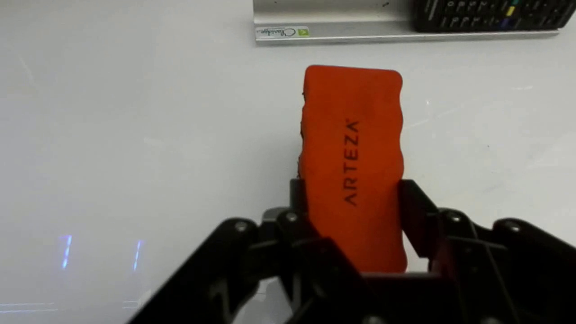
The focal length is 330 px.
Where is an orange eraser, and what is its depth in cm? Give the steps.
Pixel: (353, 111)
Edge pixels: (298, 170), (403, 168)
Size in pixels = √((403 − 298)² + (170 − 168)²) = 105 px
Actual size ≈ 5.2 cm
Depth = focal length × actual size / size in pixels = 330 × 5.2 / 105 = 16.3 cm
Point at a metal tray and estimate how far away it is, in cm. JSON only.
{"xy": [338, 32], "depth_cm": 31.3}
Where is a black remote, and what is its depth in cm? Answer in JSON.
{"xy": [490, 16], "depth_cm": 31.4}
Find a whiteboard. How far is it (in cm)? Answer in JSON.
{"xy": [135, 157], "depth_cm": 24.8}
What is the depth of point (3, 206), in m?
0.218
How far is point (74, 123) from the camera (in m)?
0.255
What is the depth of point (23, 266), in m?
0.203
